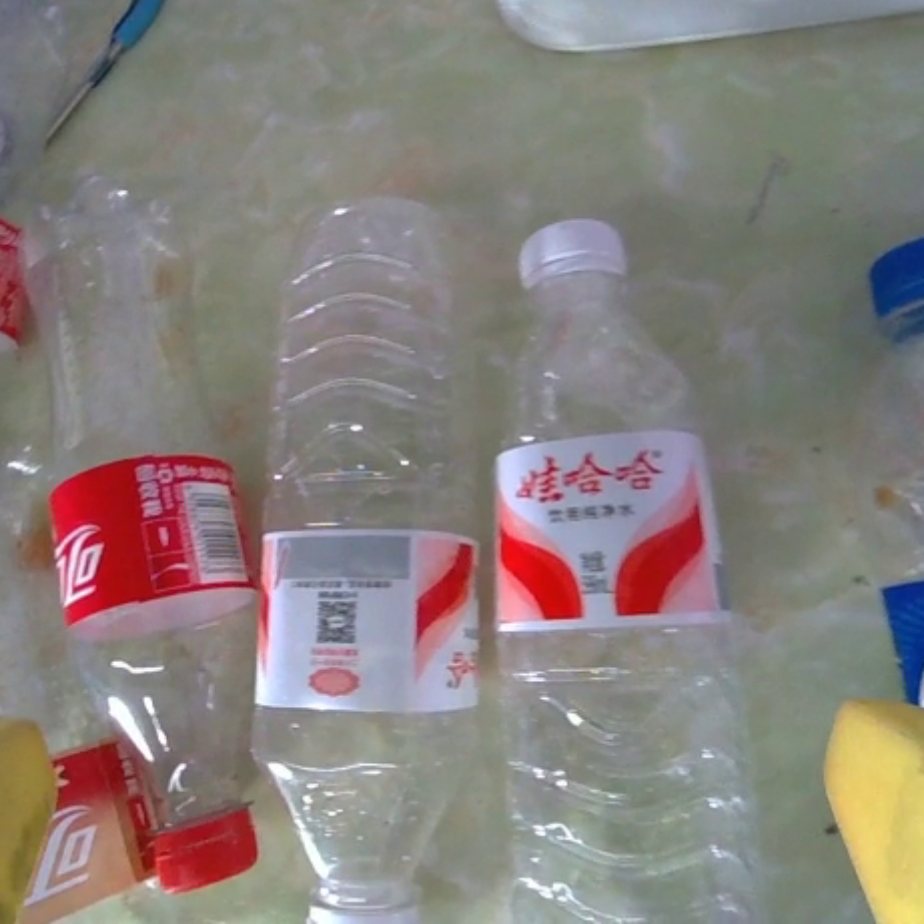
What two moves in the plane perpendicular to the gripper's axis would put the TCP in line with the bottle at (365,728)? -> 17 mm left / 84 mm down
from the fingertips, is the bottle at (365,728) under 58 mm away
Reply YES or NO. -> NO
